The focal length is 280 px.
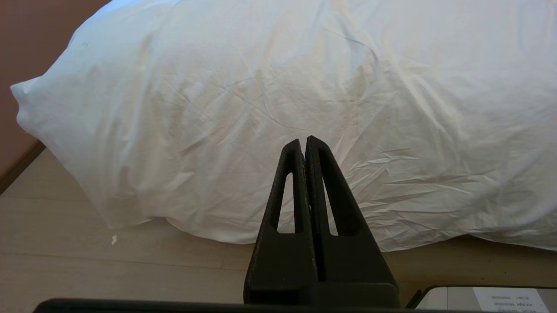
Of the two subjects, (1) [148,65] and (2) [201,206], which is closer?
(1) [148,65]

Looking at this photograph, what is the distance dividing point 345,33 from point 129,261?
807 millimetres

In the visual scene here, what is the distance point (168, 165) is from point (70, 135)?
18.8cm

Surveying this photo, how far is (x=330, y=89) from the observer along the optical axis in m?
0.421

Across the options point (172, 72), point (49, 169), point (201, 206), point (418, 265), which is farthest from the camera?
point (49, 169)

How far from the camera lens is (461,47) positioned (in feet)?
1.330

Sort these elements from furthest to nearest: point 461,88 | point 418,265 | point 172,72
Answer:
point 418,265 → point 172,72 → point 461,88

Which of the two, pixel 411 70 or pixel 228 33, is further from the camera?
pixel 228 33

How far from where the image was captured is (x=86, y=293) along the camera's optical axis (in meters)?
0.761

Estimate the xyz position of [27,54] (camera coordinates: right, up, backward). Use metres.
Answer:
(-1.011, 0.415, -1.127)

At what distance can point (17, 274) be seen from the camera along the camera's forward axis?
0.808 meters

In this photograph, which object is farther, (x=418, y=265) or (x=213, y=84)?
(x=418, y=265)

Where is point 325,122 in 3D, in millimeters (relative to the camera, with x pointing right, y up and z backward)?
(68, 55, -434)

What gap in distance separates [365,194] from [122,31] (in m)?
0.495

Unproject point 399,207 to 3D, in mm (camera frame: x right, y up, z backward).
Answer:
(208, -85, -498)

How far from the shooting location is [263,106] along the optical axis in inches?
17.23

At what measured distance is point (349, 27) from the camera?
0.435 metres

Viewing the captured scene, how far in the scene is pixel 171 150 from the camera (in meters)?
0.492

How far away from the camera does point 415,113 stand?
1.326 feet

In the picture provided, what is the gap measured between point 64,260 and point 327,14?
0.957 meters

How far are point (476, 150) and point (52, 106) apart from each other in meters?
0.693

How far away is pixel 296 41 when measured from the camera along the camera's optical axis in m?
0.436

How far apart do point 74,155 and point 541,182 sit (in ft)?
2.555
